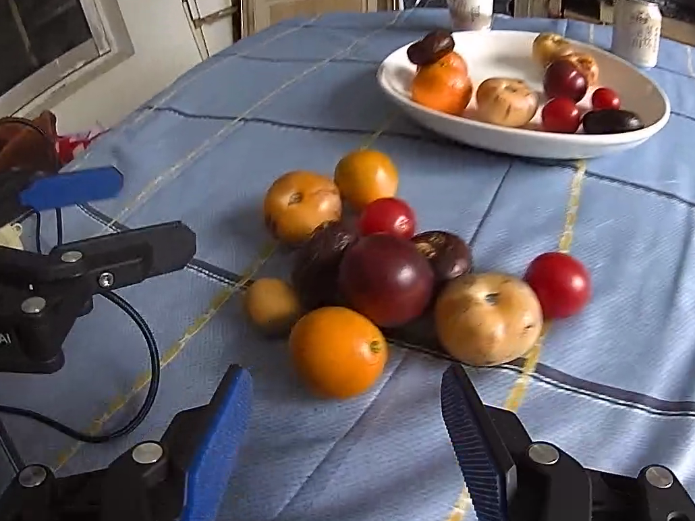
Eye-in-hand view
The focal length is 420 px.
After turning this image 90 degrees to the left, is the pale apple in the top or bottom half?
=> Top.
Drag the pale apple horizontally toward the nearest side edge of the frame. Which of its sides is at the back, left or right?
=> Left.
